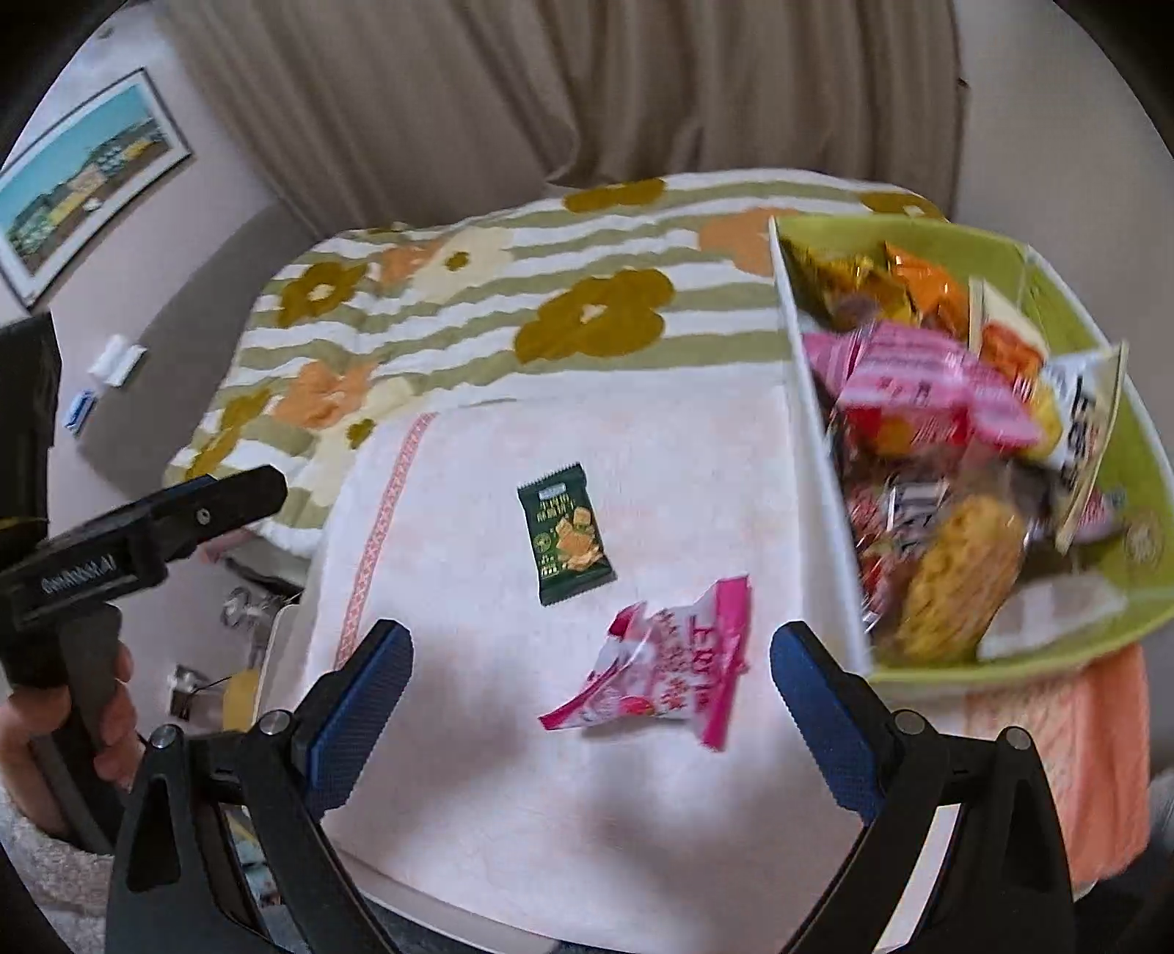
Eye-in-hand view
**What's the green packet's width?
a) 25 mm
b) 48 mm**
b) 48 mm

**Given the towel-covered counter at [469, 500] and the heaped box, return the one closer to the camera.
a) the heaped box
b) the towel-covered counter**
a) the heaped box

**Checking: how far is the green packet at [565, 533] from the heaped box at [822, 470]?
a) 115 mm
b) 191 mm**
b) 191 mm

